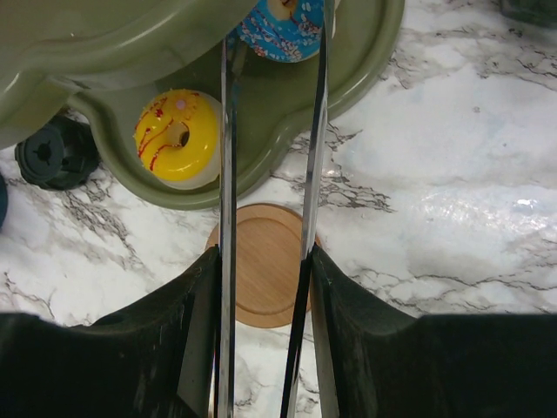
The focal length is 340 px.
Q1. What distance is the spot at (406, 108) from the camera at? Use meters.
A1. 0.224 meters

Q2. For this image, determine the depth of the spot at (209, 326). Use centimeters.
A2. 10.3 centimeters

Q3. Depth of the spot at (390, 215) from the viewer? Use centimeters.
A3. 22.9 centimeters

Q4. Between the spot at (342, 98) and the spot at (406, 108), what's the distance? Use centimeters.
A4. 4.3 centimeters

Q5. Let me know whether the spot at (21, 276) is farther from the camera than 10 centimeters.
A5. yes

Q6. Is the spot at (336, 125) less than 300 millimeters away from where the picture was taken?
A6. yes

